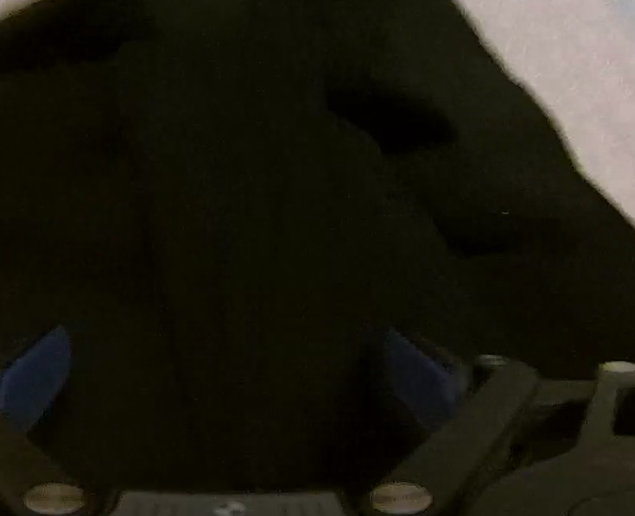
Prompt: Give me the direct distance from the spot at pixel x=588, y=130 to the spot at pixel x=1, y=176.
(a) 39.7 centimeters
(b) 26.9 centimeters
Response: (b)

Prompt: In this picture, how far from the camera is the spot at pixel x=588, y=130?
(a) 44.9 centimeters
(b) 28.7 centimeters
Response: (b)

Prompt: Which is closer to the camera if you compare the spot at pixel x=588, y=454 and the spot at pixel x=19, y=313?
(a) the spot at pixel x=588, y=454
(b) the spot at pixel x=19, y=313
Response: (a)

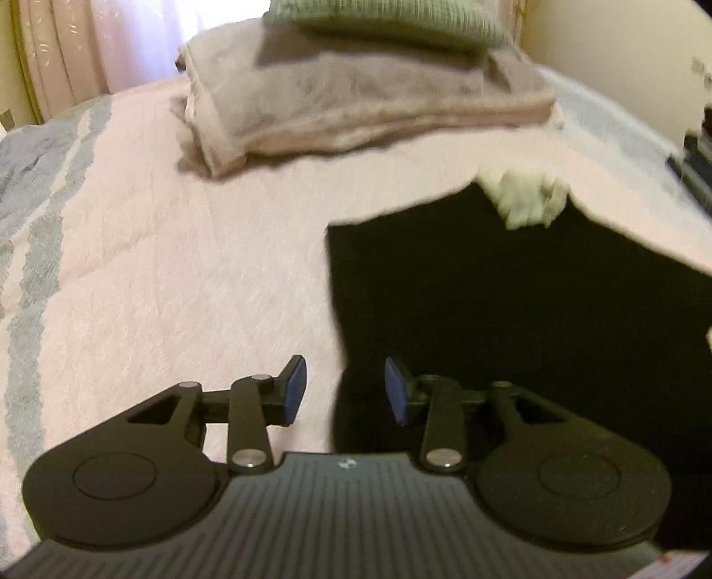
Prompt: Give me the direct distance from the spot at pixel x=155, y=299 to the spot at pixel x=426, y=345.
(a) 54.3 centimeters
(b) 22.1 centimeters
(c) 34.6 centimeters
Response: (b)

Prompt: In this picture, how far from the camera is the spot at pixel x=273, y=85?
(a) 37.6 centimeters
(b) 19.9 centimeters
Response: (a)

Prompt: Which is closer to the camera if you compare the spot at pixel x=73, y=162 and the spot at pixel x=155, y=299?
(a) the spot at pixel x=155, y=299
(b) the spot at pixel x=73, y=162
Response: (a)

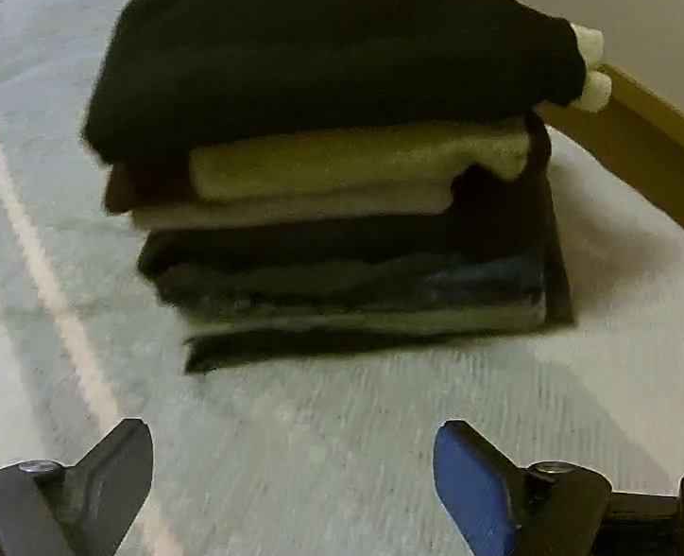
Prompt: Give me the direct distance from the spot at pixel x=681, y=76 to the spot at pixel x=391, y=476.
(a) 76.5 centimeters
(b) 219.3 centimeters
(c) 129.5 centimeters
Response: (c)

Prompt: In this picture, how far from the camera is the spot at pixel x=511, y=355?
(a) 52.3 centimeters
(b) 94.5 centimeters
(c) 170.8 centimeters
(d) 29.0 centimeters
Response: (a)

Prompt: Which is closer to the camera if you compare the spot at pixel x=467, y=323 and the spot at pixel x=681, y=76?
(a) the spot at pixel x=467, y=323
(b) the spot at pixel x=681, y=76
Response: (a)

